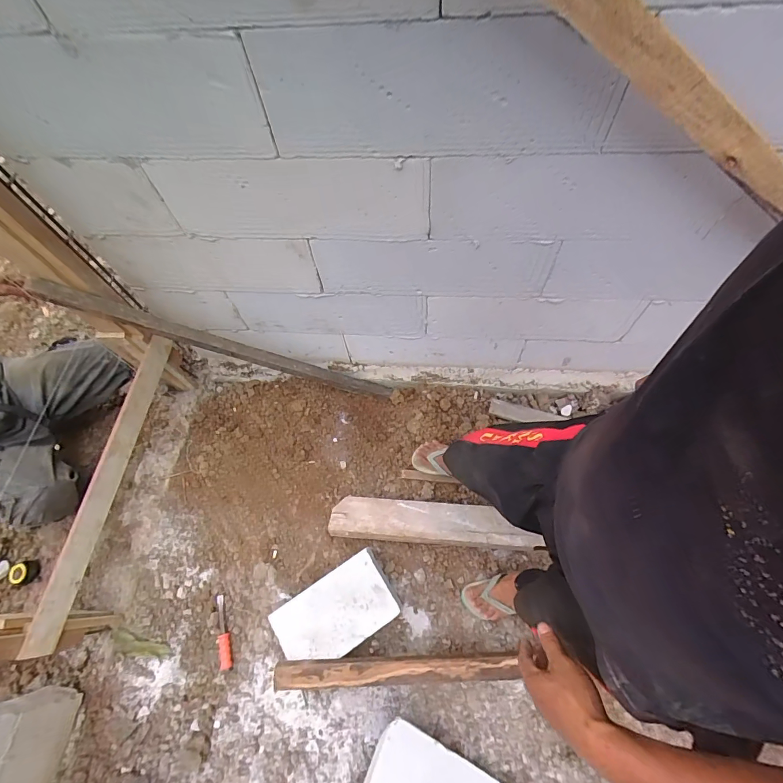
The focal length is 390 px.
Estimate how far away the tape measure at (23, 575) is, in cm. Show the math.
Opposite edges: (7, 573), (39, 573)
Real span ≈ 9.7 cm
Span in the image = 39 - 7 = 32 px
Distance = focal length · real span / span in the image = 390 · 9.7 / 32 = 118.2 cm
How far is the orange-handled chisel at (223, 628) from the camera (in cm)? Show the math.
Opposite edges: (219, 594), (226, 671)
Real span ≈ 23.0 cm
Span in the image = √((226 - 219)² + (671 - 594)²) = 77 px
Distance = focal length · real span / span in the image = 390 · 23.0 / 77 = 116.5 cm
